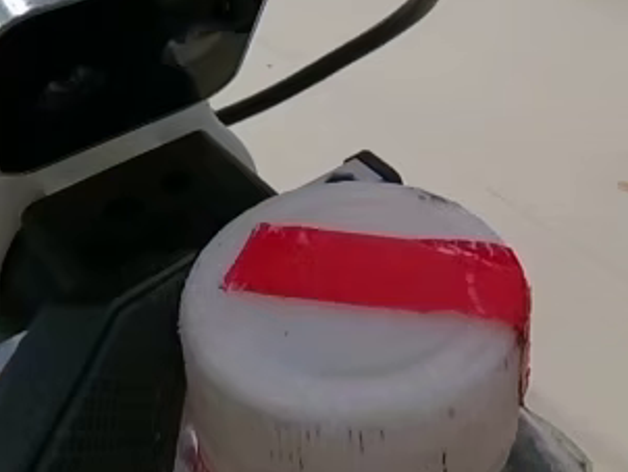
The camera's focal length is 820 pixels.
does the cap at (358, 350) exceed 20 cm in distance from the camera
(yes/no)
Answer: no
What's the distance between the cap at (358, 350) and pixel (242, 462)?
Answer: 1.8 cm
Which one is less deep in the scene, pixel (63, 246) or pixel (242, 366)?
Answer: pixel (242, 366)
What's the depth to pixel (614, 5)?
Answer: 55.0 cm
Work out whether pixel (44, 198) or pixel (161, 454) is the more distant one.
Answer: pixel (44, 198)
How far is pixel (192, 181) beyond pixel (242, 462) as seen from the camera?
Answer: 6.7 cm
